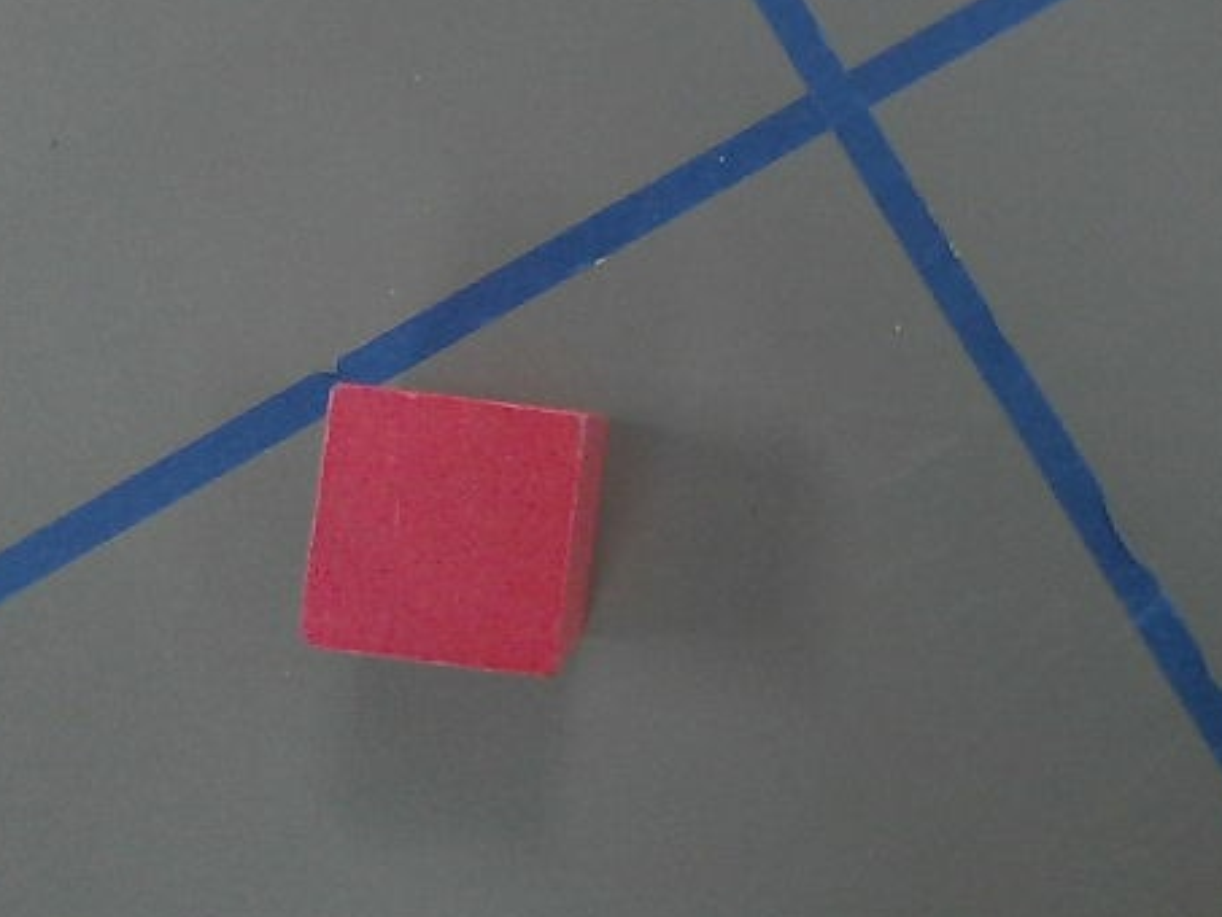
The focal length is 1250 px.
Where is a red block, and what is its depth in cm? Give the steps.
Pixel: (454, 521)
Opposite edges: (437, 663), (470, 400)
Span in pixels = sqrt((470 - 437)^2 + (663 - 400)^2) = 265 px
Physical span ≈ 4.8 cm
Depth = focal length * physical span / span in pixels = 1250 * 4.8 / 265 = 22.6 cm
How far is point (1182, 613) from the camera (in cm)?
26.9
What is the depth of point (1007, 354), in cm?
27.2
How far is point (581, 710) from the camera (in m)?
0.268
